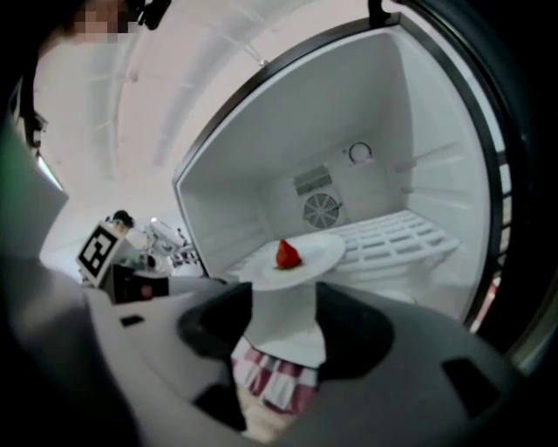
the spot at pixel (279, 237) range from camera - 0.38 meters.
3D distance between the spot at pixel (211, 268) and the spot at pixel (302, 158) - 0.30 meters.
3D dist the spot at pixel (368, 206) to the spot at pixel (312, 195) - 0.12 meters.
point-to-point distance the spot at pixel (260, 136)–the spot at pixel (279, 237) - 0.27 meters.
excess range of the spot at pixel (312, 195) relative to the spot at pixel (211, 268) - 0.07 meters.
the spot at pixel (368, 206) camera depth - 0.25 meters.
